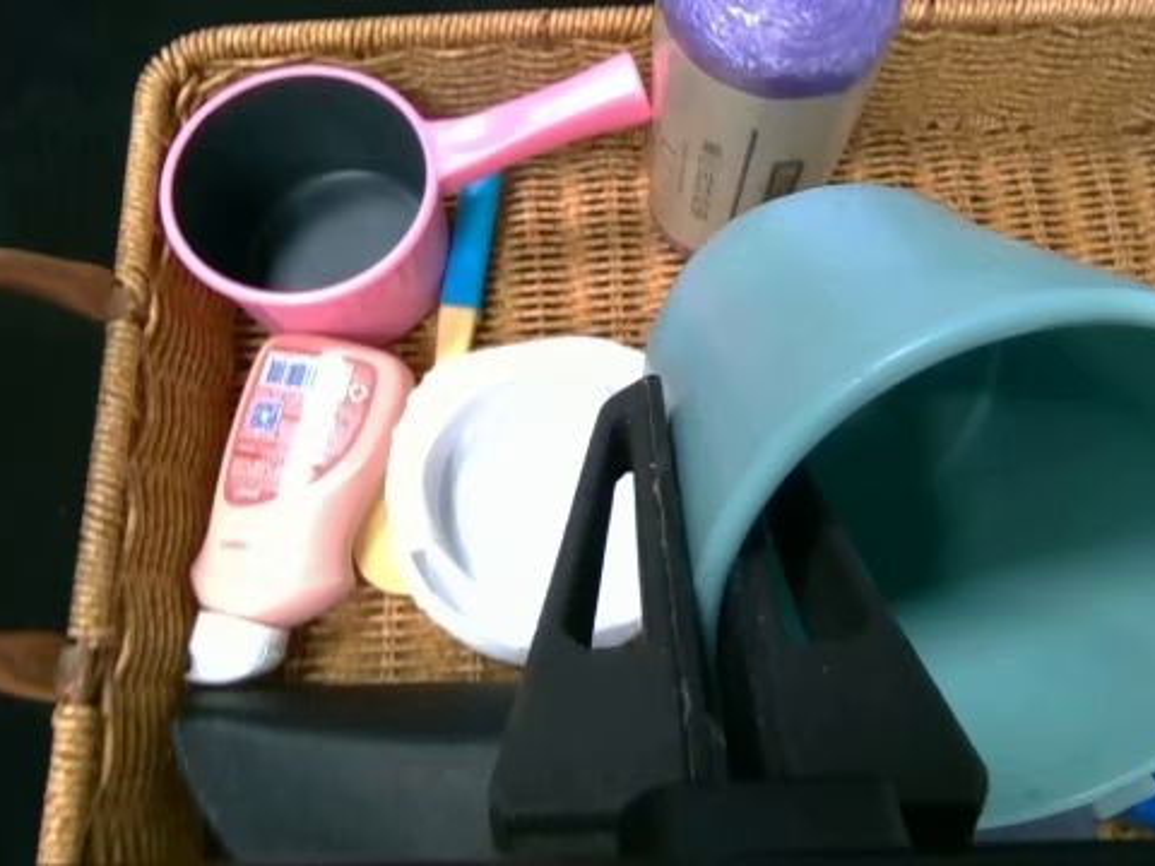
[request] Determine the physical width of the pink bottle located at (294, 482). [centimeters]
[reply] Maybe 4.6 cm.
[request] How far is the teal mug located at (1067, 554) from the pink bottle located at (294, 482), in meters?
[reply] They're about 0.210 m apart.
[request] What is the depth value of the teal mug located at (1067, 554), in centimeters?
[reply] Somewhere near 13.7 cm.
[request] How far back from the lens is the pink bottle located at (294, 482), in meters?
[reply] 0.244 m from the camera.
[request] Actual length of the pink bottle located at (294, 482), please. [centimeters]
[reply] I make the pink bottle located at (294, 482) about 10.9 cm.
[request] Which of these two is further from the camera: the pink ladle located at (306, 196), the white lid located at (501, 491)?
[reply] The pink ladle is the more distant one.
